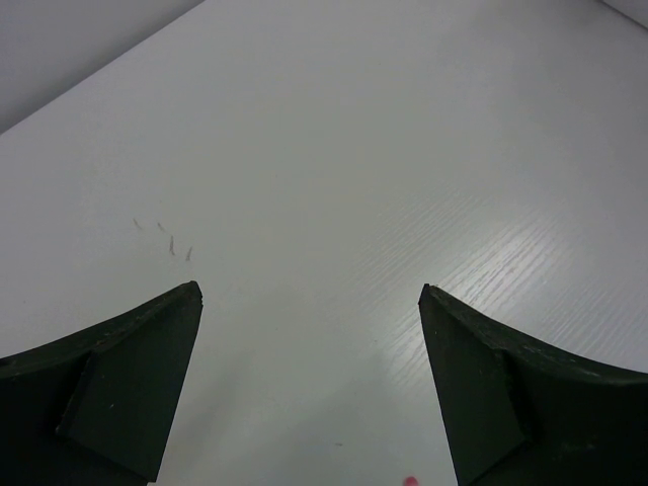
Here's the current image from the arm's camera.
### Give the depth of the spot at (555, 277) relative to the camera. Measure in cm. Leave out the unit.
28.4

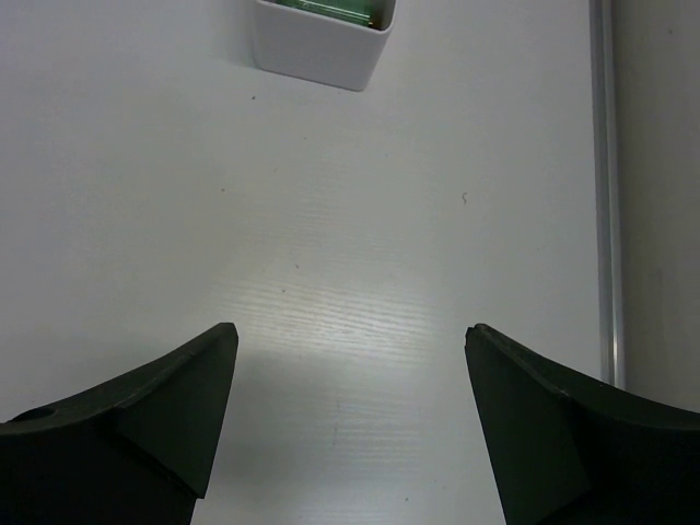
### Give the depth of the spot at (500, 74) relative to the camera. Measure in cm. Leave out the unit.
38.1

